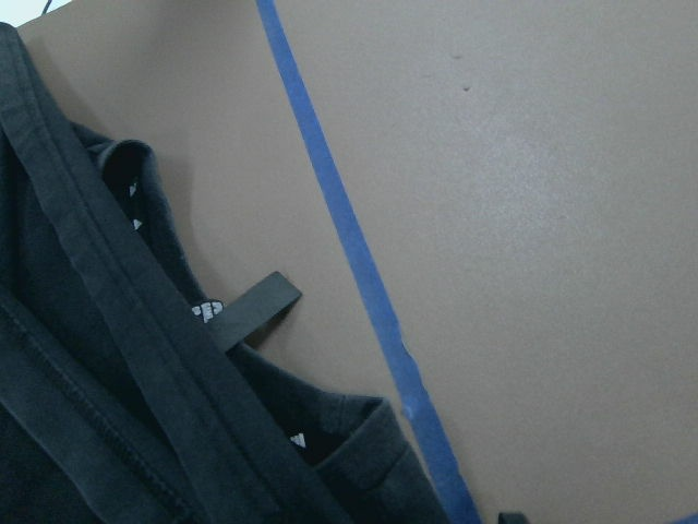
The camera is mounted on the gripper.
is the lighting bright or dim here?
fairly dim
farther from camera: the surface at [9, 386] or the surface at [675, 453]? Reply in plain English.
I think the surface at [9, 386].
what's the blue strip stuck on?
the tan surface
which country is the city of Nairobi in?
Kenya
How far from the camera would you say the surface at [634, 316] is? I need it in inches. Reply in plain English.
Around 6.8 in.
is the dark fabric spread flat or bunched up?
bunched up, with folds
